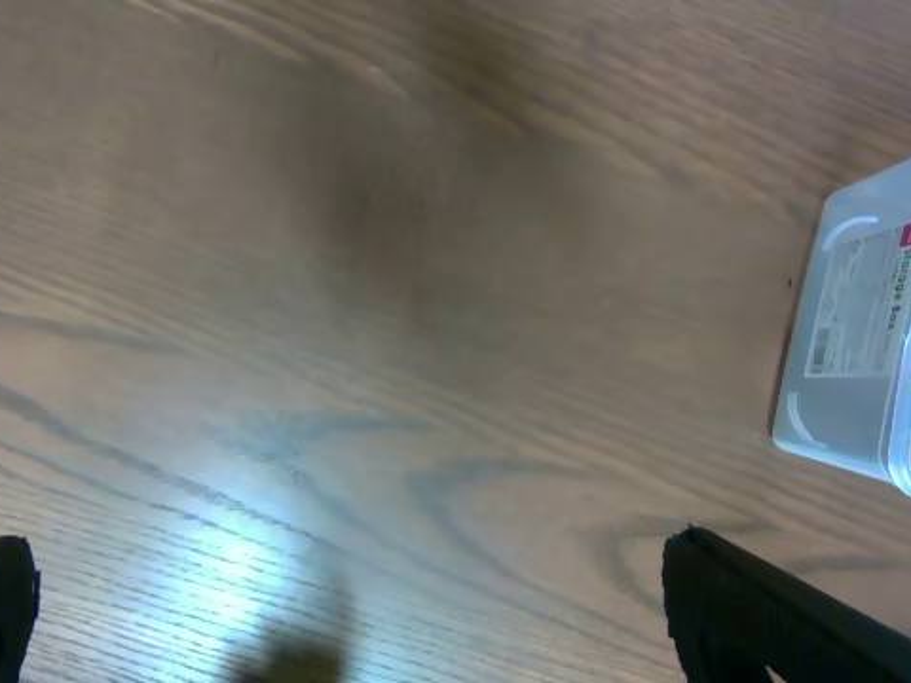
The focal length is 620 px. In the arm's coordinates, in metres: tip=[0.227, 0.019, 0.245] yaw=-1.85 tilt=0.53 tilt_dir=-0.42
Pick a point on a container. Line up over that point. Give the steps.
Container: pixel (873, 416)
Spot straight below the gripper: (331, 430)
Offset right in the picture ≈ 0.251 m
Offset up in the picture ≈ 0.015 m
Picture right, in the arm's axes = (cos(yaw), sin(yaw)) = (cos(-1.85), sin(-1.85)) = (-0.276, -0.961)
Picture up, in the arm's axes = (-sin(yaw), cos(yaw)) = (0.961, -0.276)
Move = offset right × picture right + offset up × picture up = 0.251 × (-0.276, -0.961) + 0.015 × (0.961, -0.276) = (-0.055, -0.245) m
Goal = tip + move = (0.227, 0.019) + (-0.055, -0.245) = (0.172, -0.226) m
Distance to move = √((-0.055)² + (-0.245)²) = 0.251 m
Lined up to begin with (within 0.02 m)? 0.251 ≥ 0.02, so no
